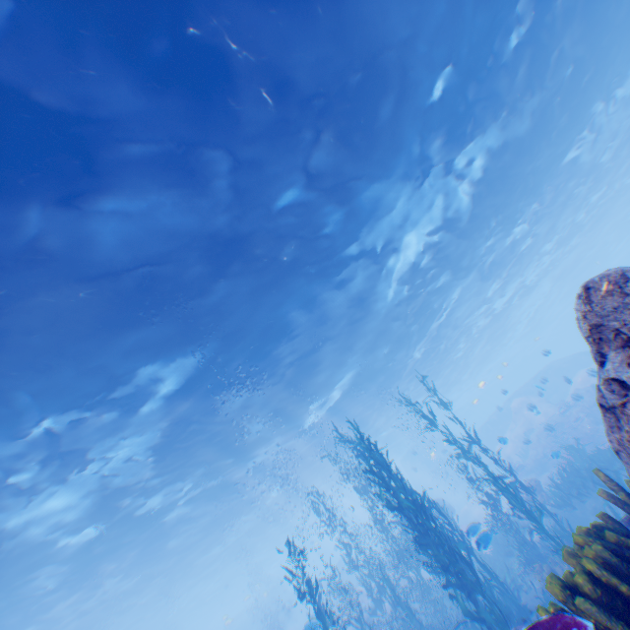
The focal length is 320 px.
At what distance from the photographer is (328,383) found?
2075 centimetres

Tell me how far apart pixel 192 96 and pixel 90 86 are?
1.91 m

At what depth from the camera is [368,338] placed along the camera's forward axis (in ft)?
65.3

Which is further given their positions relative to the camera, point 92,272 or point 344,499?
point 344,499

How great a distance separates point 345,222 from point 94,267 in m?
8.29

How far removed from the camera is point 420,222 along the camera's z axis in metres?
15.2

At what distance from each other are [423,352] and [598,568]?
26443 millimetres

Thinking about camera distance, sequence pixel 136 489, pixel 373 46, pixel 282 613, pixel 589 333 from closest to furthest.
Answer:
pixel 589 333 → pixel 373 46 → pixel 136 489 → pixel 282 613

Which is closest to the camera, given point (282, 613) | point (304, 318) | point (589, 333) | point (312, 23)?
point (589, 333)

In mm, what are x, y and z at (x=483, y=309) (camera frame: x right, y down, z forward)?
(16421, -527, 30641)

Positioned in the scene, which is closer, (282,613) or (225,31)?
(225,31)

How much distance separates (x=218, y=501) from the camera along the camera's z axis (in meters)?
22.8

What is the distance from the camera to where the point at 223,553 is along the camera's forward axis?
32.7 meters

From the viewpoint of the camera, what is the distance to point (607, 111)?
62.5 feet

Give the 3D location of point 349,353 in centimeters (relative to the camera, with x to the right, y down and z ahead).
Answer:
(220, 244, 1980)

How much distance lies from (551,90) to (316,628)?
23431 millimetres

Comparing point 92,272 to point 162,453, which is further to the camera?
point 162,453

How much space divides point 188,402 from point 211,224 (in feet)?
26.9

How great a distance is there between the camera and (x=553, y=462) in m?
21.9

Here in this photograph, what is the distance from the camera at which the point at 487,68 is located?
11.4m

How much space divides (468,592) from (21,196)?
13.7 metres

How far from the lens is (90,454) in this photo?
1222 centimetres

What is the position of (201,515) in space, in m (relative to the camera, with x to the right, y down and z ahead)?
(-8.15, 14.37, 22.59)
